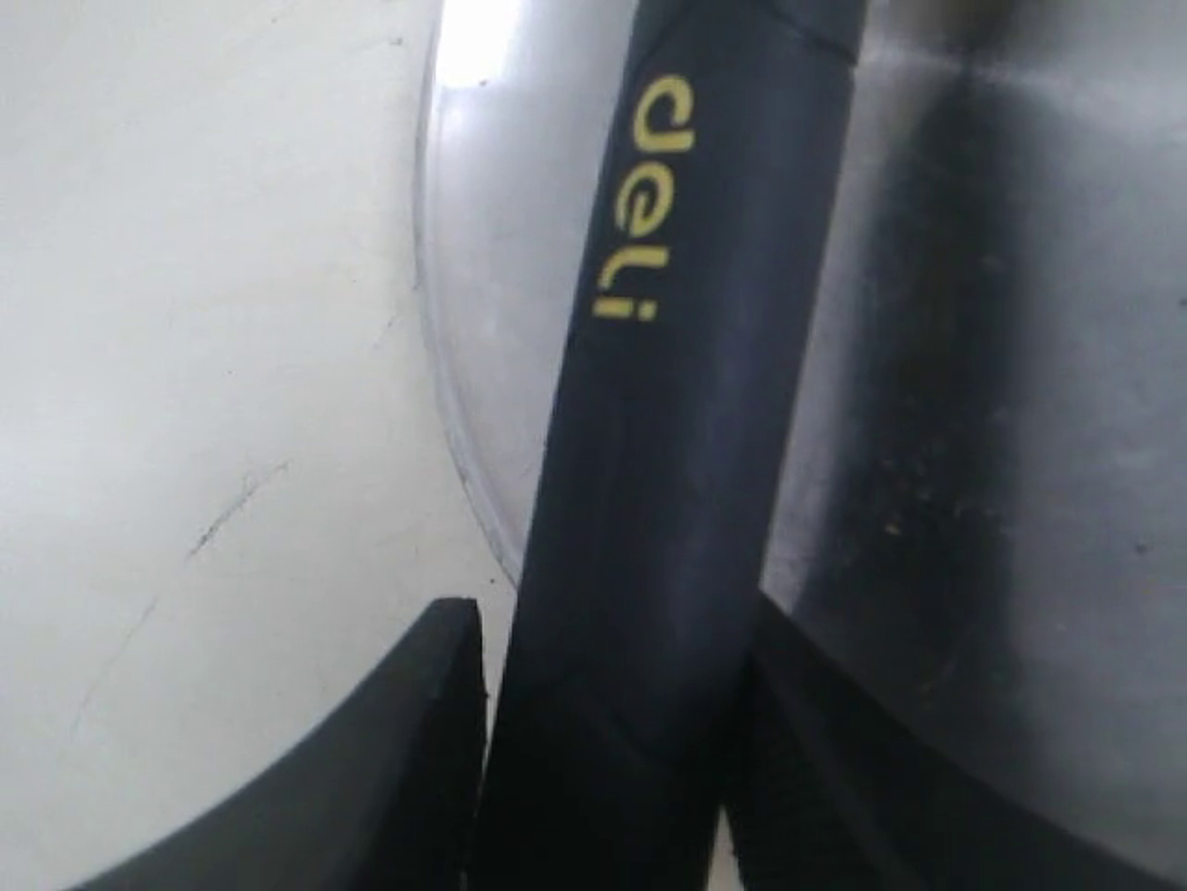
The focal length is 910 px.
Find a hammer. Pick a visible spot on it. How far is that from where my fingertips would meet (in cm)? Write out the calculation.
Where the fingertips would meet: pixel (602, 668), depth: about 12.0 cm
Hammer: pixel (653, 464), depth: about 9.1 cm
Forward = object depth - fingertip depth = 9.1 - 12.0 = -2.9 cm
Right of the fingertips: about 0.5 cm
Down from the fingertips: about -2.8 cm
Straight-line distance = sqrt(forward^2 + right^2 + down^2) = sqrt((-2.9)^2 + 0.5^2 + (-2.8)^2) = 4.1 cm
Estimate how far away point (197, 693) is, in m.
0.269
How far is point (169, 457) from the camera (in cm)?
28.8
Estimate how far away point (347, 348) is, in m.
0.221
